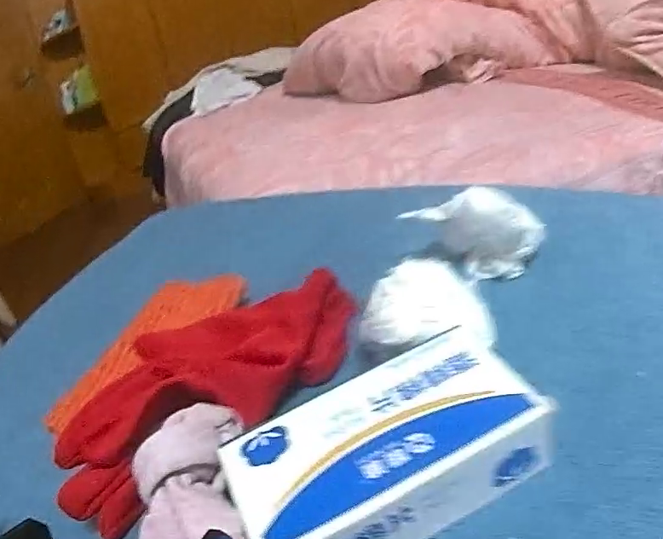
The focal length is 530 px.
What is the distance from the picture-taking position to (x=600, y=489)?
148mm

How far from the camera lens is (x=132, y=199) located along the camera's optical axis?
2.942 m

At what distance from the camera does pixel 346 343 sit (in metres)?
0.254

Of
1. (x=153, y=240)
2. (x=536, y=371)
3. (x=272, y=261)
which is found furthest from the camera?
(x=153, y=240)

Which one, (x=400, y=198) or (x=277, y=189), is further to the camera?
(x=277, y=189)

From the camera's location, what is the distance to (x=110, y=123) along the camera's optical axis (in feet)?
9.133

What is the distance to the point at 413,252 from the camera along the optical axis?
1.049 ft

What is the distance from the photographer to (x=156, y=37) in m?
2.691

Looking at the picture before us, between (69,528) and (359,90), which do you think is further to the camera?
(359,90)

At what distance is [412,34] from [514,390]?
88.2cm

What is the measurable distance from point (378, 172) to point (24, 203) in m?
3.370

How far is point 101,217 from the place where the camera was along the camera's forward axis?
2.833m

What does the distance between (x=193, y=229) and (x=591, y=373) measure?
1.219 ft

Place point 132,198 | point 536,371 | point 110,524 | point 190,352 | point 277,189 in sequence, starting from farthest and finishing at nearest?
point 132,198, point 277,189, point 190,352, point 536,371, point 110,524

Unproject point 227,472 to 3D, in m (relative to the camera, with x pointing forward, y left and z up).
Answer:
(0.163, 0.036, -0.065)

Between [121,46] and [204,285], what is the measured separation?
9.502 feet

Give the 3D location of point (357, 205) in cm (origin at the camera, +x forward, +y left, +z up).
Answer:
(40.5, -1.9, 4.9)

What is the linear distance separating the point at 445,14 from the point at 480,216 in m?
0.839

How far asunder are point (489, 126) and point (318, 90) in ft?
1.886

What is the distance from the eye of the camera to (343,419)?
16.9 centimetres

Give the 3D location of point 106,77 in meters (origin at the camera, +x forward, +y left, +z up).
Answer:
(2.671, 1.315, 1.137)

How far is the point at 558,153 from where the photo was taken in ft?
1.948
